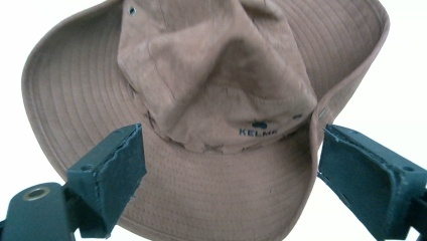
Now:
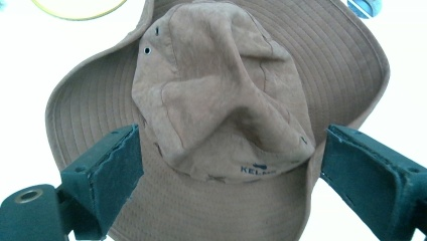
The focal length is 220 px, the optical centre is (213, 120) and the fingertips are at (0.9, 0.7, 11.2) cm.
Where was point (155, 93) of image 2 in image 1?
[142, 48]
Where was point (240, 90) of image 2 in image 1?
[233, 21]
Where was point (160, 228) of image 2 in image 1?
[155, 202]
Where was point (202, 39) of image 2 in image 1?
out of view
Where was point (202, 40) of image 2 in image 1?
out of view
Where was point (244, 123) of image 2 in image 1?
[239, 65]
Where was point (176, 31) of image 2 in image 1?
out of view
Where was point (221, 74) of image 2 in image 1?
[212, 16]
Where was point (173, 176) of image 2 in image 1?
[167, 149]
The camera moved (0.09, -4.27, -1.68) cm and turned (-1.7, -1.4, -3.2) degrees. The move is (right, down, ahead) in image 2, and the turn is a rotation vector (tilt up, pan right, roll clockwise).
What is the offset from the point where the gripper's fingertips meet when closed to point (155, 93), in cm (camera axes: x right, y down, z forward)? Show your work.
In image 1: (142, 48)
Lens distortion: small
Without the rotation = (142, 48) rotated by (1.7, 1.4, 3.2) degrees = (151, 38)
Shift in y = 38 − 93 = -55 px
Pixels from centre = 38 − 120 = -82 px
Depth = (focal length × move down − pixels from centre × move ahead) ÷ shift = (220 × (-4.27) − (-82) × (-1.68)) ÷ (-55) = (-939.4 − 137.76) ÷ (-55) = -1077.16 ÷ (-55) = 19.6 cm
Right of the camera = (x − centre x) × depth ÷ focal length = (155 − 213) × 19.6 ÷ 220 = -5.2 cm
Down from the camera = (y − centre y) × depth ÷ focal length = (93 − 120) × 19.6 ÷ 220 = -2.4 cm
Offset = (right, down, depth) − fingertips = (-5.2, -2.4, 19.6) − (0.9, 0.7, 11.2) = (-6.1, -3.1, 8.4) cm
Between the fingers? no
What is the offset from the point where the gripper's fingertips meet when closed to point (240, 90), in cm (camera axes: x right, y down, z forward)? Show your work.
In image 1: (233, 21)
Lens distortion: small
Without the rotation = (233, 21) rotated by (1.7, 1.4, 3.2) degrees = (245, 14)
Shift in y = 14 − 90 = -76 px
Pixels from centre = 14 − 120 = -106 px
Depth = (focal length × move down − pixels from centre × move ahead) ÷ shift = (220 × (-4.27) − (-106) × (-1.68)) ÷ (-76) = (-939.4 − 178.08) ÷ (-76) = -1117.48 ÷ (-76) = 14.7 cm
Right of the camera = (x − centre x) × depth ÷ focal length = (240 − 213) × 14.7 ÷ 220 = 1.8 cm
Down from the camera = (y − centre y) × depth ÷ focal length = (90 − 120) × 14.7 ÷ 220 = -2.0 cm
Offset = (right, down, depth) − fingertips = (1.8, -2.0, 14.7) − (0.9, 0.7, 11.2) = (0.9, -2.7, 3.5) cm
Between the fingers? no
